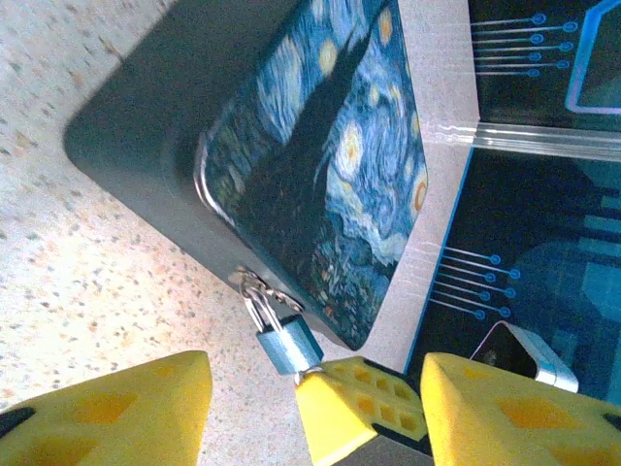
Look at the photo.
Operator: how much the gripper must go left-right, up-down and front-back for touching the blue night-sky tin located at column 320, row 146?
Robot: In the tool frame, the blue night-sky tin located at column 320, row 146 is offset from the fingertips by 0.1 centimeters to the right, 3.9 centimeters up and 6.6 centimeters forward.
Operator: fingers to the small blue-grey padlock located at column 288, row 342 how far
Robot: The distance separating the small blue-grey padlock located at column 288, row 342 from the fingertips is 7.7 centimeters.
